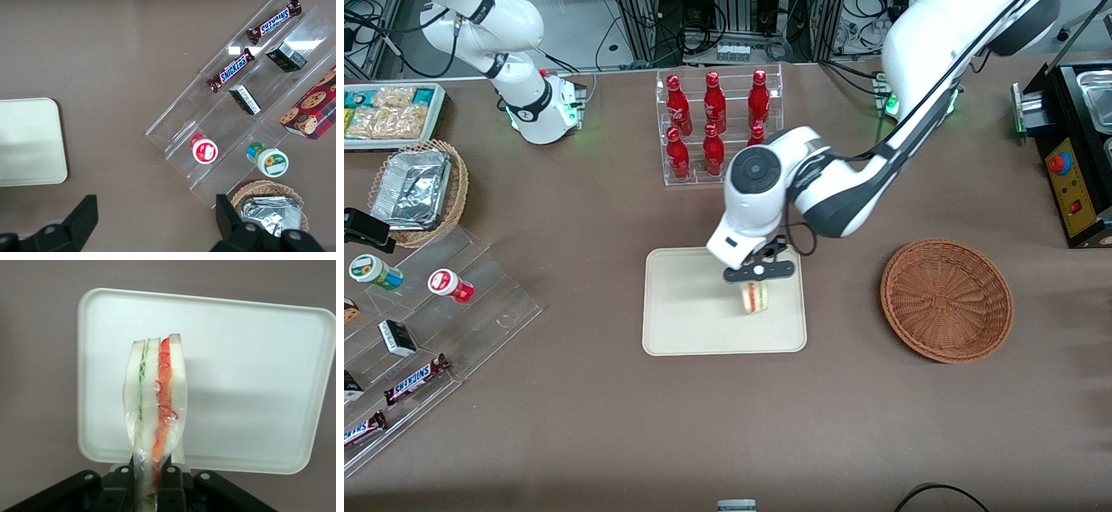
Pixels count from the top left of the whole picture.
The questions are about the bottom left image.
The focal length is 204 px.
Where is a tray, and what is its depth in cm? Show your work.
Location: (252, 365)
Edge pixels: (197, 468), (208, 298)
Span in pixels = sqrt((208 - 197)**2 + (468 - 298)**2) = 170 px
Real span ~ 27.2 cm
Depth = focal length * real span / span in pixels = 204 * 27.2 / 170 = 32.6 cm
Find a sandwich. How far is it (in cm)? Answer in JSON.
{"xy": [156, 407], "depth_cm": 15.9}
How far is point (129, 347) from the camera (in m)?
0.309
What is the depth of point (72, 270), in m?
0.290
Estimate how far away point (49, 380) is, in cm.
31.9
